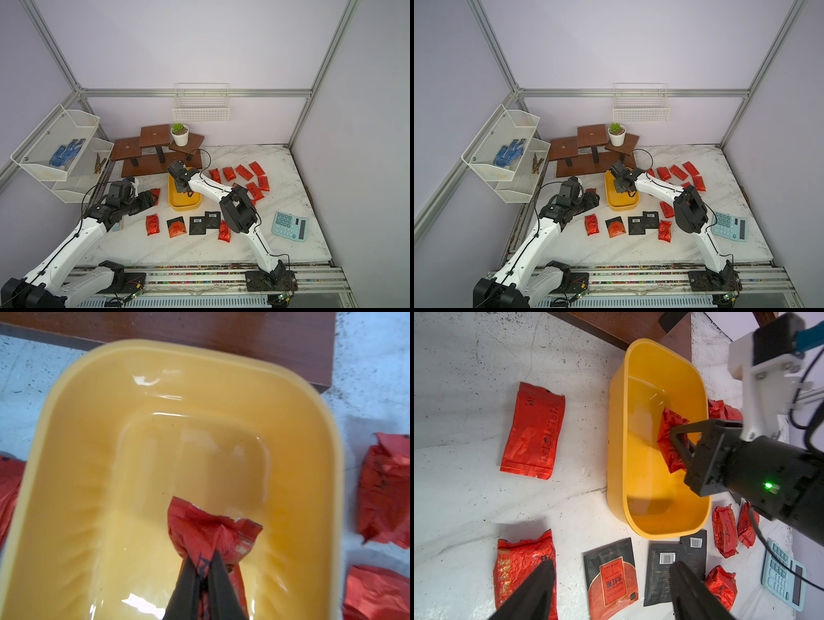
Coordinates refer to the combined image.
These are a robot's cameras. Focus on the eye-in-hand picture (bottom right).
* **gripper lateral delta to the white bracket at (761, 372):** right by 12 cm
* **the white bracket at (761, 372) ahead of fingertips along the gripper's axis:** 11 cm
